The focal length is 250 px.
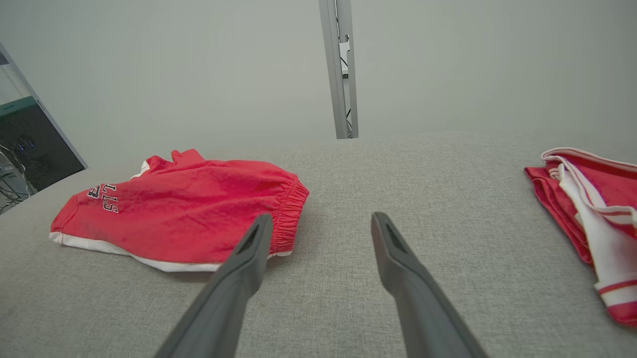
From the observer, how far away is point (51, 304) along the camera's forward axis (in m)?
0.211

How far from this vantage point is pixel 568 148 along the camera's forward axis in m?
0.237

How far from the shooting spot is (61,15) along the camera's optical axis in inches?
24.26

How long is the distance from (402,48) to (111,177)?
0.667 m

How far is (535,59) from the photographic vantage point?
1.769 feet

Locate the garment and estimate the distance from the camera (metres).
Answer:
(184, 208), 0.229 metres

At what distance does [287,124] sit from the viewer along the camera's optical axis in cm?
71.7

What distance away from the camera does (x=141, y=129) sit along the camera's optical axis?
0.792 meters

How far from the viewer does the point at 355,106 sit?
0.675 metres

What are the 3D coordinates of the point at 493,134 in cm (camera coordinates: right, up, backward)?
(26.4, 9.5, -36.7)

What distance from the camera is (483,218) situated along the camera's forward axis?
0.705ft

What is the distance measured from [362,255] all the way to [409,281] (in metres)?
0.130

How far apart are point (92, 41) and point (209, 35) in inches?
13.93

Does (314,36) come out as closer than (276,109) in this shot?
Yes

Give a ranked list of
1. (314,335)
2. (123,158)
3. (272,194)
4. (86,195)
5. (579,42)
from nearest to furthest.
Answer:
(314,335) < (272,194) < (86,195) < (579,42) < (123,158)

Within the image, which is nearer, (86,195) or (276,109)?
(86,195)

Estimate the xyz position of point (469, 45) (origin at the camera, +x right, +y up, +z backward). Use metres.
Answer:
(0.342, 0.347, -0.548)

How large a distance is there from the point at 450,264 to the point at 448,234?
31mm
